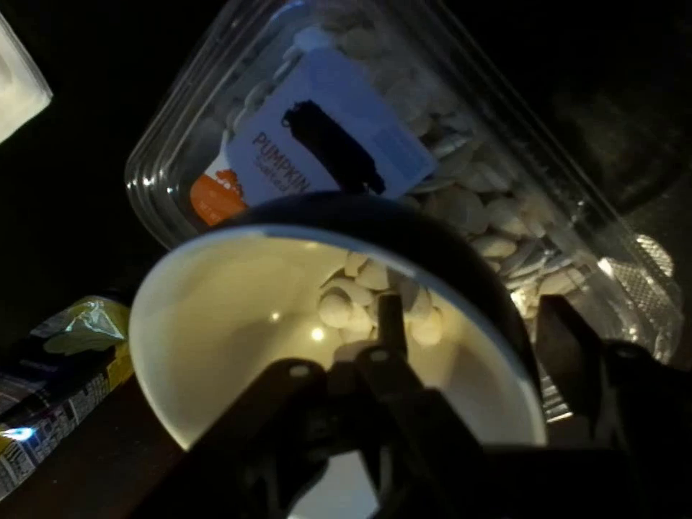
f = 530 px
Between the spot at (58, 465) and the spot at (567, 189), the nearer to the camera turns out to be the spot at (567, 189).
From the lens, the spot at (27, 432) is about 29.6 centimetres away.
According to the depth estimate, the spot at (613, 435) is 10.2 centimetres from the camera.
